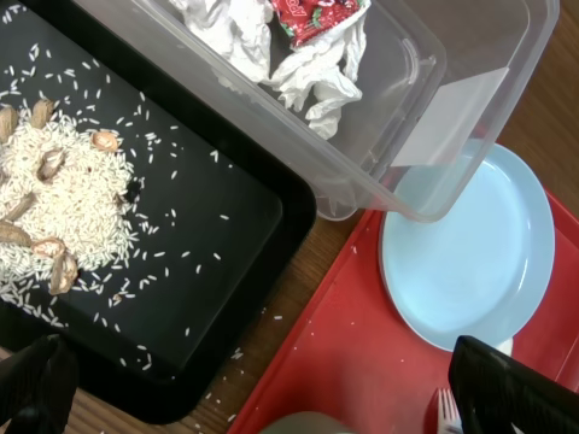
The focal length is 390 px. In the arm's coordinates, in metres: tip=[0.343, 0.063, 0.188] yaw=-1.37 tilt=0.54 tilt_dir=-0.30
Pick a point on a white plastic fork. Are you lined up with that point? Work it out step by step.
White plastic fork: pixel (446, 415)
Going straight down, the gripper lands at: (185, 266)
Error right in the picture ≈ 0.229 m
Error up in the picture ≈ -0.137 m
Picture right, in the arm's axes = (cos(yaw), sin(yaw)) = (cos(-1.37), sin(-1.37)) = (0.199, -0.980)
Picture up, in the arm's axes = (-sin(yaw), cos(yaw)) = (0.980, 0.199)
Move = error right × picture right + error up × picture up = 0.229 × (0.199, -0.980) + (-0.137) × (0.980, 0.199) = (-0.089, -0.252) m
Target = tip + move = (0.343, 0.063) + (-0.089, -0.252) = (0.254, -0.189) m
Length of the move = √((-0.089)² + (-0.252)²) = 0.267 m
Lined up (within 0.02 m)? 0.267 ≥ 0.02, so no
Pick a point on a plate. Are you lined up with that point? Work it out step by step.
Plate: pixel (465, 263)
Going straight down, the gripper lands at: (185, 266)
Error right in the picture ≈ 0.249 m
Error up in the picture ≈ -0.003 m
Picture right, in the arm's axes = (cos(yaw), sin(yaw)) = (cos(-1.37), sin(-1.37)) = (0.199, -0.980)
Picture up, in the arm's axes = (-sin(yaw), cos(yaw)) = (0.980, 0.199)
Move = error right × picture right + error up × picture up = 0.249 × (0.199, -0.980) + (-0.003) × (0.980, 0.199) = (0.047, -0.245) m
Target = tip + move = (0.343, 0.063) + (0.047, -0.245) = (0.390, -0.182) m
Length of the move = √(0.047² + (-0.245)²) = 0.249 m
Lined up (within 0.02 m)? 0.249 ≥ 0.02, so no
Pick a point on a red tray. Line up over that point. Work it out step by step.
Red tray: pixel (355, 369)
Going straight down, the gripper lands at: (185, 266)
Error right in the picture ≈ 0.140 m
Error up in the picture ≈ -0.090 m
Picture right, in the arm's axes = (cos(yaw), sin(yaw)) = (cos(-1.37), sin(-1.37)) = (0.199, -0.980)
Picture up, in the arm's axes = (-sin(yaw), cos(yaw)) = (0.980, 0.199)
Move = error right × picture right + error up × picture up = 0.140 × (0.199, -0.980) + (-0.090) × (0.980, 0.199) = (-0.060, -0.155) m
Target = tip + move = (0.343, 0.063) + (-0.060, -0.155) = (0.283, -0.092) m
Length of the move = √((-0.060)² + (-0.155)²) = 0.166 m
Lined up to begin with (within 0.02 m)? 0.166 ≥ 0.02, so no
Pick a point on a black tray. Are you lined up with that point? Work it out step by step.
Black tray: pixel (245, 187)
Going straight down, the gripper lands at: (185, 266)
Error right in the picture ≈ 0.044 m
Error up in the picture ≈ 0.059 m
Picture right, in the arm's axes = (cos(yaw), sin(yaw)) = (cos(-1.37), sin(-1.37)) = (0.199, -0.980)
Picture up, in the arm's axes = (-sin(yaw), cos(yaw)) = (0.980, 0.199)
Move = error right × picture right + error up × picture up = 0.044 × (0.199, -0.980) + 0.059 × (0.980, 0.199) = (0.067, -0.031) m
Target = tip + move = (0.343, 0.063) + (0.067, -0.031) = (0.410, 0.032) m
Length of the move = √(0.067² + (-0.031)²) = 0.074 m
Lined up (within 0.02 m)? 0.074 ≥ 0.02, so no
